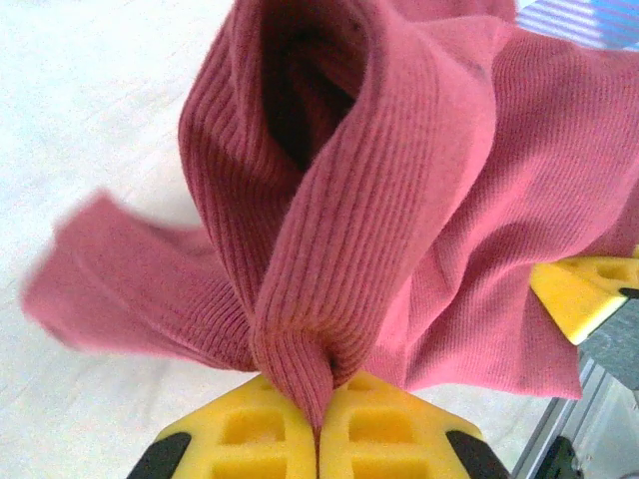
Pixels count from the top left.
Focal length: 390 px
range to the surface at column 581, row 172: 5.4 inches
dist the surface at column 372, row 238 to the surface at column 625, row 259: 6.2 inches
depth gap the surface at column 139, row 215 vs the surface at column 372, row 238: 6.1 inches
